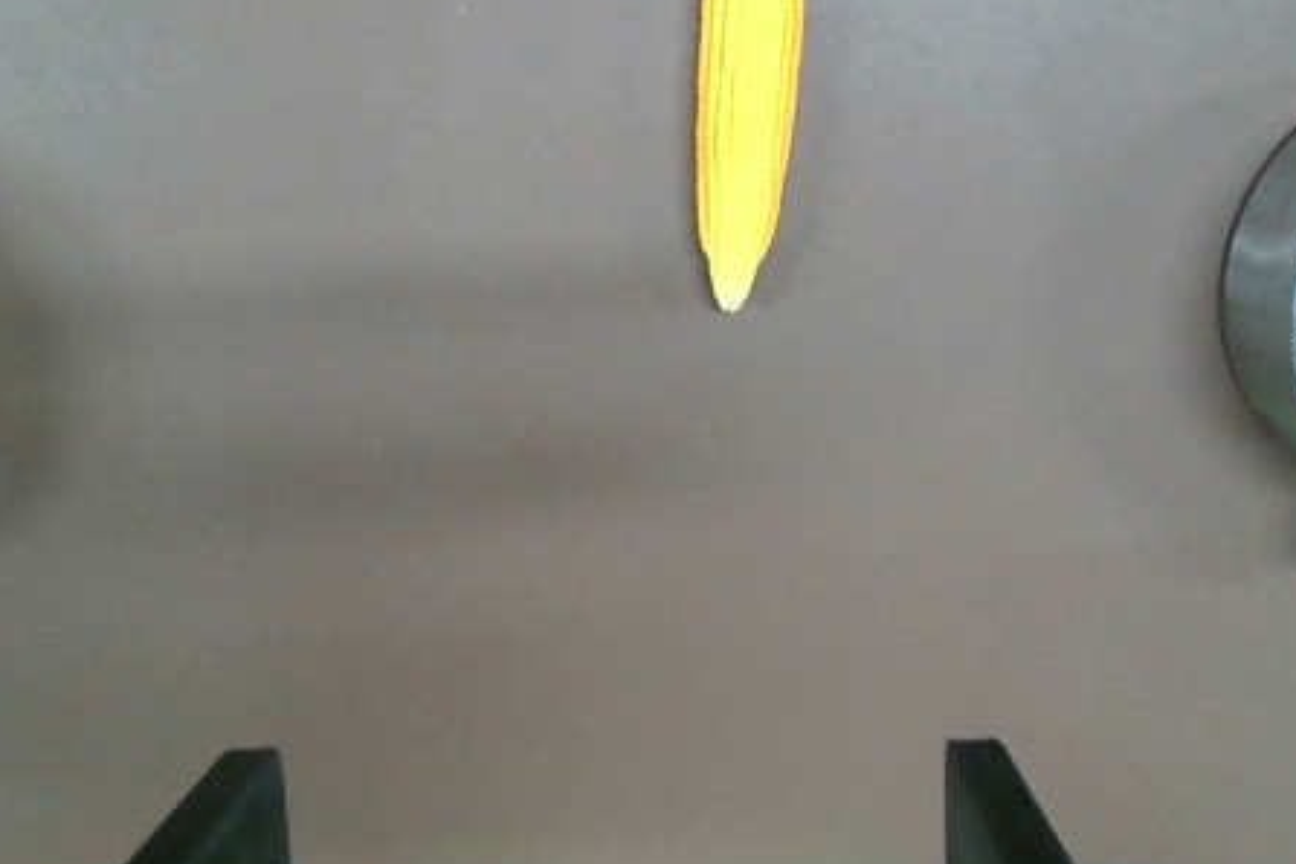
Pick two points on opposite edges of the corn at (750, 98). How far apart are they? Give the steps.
Real size ≈ 4.7 cm
Edges: (700, 96), (796, 100)
Size in the image = √((796 - 700)² + (100 - 96)²) = 96 px
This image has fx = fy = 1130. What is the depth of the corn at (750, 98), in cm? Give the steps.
Depth = focal length · real size / size in the image = 1130 · 4.7 / 96 = 55.3 cm
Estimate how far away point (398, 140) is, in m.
0.594
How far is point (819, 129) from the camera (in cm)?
58.9
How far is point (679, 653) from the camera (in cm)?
65.6
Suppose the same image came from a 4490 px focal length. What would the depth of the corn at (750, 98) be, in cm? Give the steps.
Depth = focal length · real size / size in the image = 4490 · 4.7 / 96 = 219.8 cm
